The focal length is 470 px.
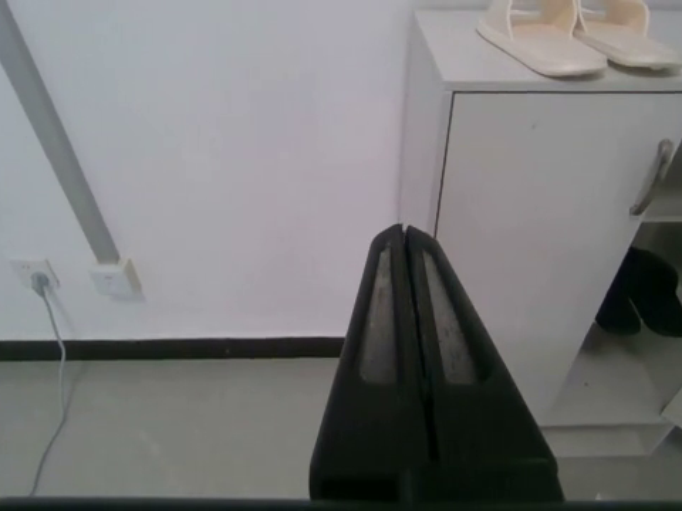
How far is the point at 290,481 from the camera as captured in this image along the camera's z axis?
2.674 feet

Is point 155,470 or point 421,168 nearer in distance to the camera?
point 421,168

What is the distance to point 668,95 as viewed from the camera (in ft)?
1.30

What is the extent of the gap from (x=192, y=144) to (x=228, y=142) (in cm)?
5.3

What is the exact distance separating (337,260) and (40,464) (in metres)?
0.65

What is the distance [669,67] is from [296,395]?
79.8 cm

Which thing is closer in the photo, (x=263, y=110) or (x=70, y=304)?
(x=263, y=110)

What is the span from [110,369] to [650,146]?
1.01m

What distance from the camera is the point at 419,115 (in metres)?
0.52

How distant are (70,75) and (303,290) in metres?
0.49

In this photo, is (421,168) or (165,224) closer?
(421,168)

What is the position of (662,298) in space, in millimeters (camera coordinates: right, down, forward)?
(495, 67, 680)

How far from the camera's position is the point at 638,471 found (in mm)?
823

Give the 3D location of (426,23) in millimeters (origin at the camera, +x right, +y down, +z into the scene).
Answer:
(100, -268, 531)

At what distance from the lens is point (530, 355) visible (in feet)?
2.05

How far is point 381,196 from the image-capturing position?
2.467 feet

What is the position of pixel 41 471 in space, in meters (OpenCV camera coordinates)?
(-0.528, 0.384, 0.840)

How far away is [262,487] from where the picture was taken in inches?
31.67

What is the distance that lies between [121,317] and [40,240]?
0.20m

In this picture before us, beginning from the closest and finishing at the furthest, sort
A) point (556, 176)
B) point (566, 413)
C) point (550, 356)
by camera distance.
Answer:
point (556, 176) < point (550, 356) < point (566, 413)

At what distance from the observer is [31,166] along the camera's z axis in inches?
28.71

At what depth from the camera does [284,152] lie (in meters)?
0.71

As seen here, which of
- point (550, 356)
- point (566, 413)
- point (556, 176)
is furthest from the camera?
point (566, 413)
